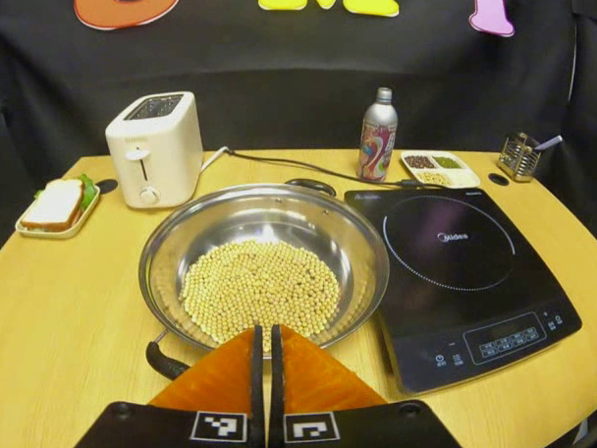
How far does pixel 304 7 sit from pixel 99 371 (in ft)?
2.645

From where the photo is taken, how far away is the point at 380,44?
1.979 feet

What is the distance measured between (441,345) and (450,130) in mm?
706

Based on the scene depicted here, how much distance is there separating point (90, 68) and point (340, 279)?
0.721 m

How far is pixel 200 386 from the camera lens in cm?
9.5

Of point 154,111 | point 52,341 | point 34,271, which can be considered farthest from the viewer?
point 154,111

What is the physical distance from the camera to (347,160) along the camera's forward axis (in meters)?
0.618

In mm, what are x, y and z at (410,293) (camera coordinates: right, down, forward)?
(114, 81, 299)

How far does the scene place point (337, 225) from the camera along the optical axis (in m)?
0.374

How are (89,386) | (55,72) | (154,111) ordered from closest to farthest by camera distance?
(89,386)
(154,111)
(55,72)

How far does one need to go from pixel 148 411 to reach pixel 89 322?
0.303 metres

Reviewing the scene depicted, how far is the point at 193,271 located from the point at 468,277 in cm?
31.3

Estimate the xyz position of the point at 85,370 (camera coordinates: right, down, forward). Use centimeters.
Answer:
(-21.3, 18.2, 23.7)

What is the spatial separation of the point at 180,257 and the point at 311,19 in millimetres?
621

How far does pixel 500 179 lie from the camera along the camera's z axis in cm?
56.3

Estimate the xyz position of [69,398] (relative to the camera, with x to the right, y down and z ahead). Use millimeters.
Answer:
(-222, 210, 204)

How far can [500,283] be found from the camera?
11.79 inches

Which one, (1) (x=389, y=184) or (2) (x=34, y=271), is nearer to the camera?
(2) (x=34, y=271)

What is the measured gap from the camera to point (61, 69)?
49.1 centimetres

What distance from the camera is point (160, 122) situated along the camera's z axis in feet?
1.316

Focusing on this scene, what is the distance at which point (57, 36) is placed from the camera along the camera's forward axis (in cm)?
43.4

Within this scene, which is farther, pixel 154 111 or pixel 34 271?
pixel 154 111

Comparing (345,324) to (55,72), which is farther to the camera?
(55,72)
